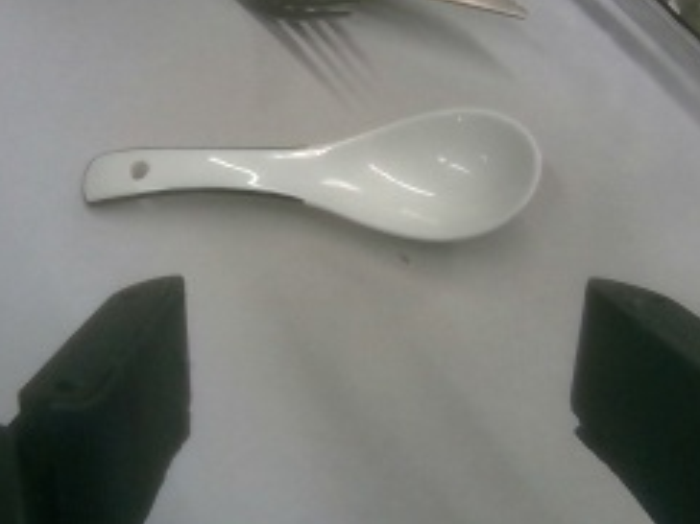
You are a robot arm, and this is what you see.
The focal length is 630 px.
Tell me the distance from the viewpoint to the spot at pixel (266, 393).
Estimated at 17.6cm.
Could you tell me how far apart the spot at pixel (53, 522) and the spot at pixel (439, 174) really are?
About 15.6cm apart.
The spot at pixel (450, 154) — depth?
Depth: 19.7cm.
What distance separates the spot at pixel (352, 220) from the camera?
Approximately 18.8cm.
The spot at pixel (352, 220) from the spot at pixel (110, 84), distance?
9.4cm or so.
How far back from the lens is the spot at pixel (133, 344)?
7.7cm, roughly.
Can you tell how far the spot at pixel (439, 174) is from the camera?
Estimated at 19.8cm.
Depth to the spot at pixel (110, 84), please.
About 20.5cm from the camera.
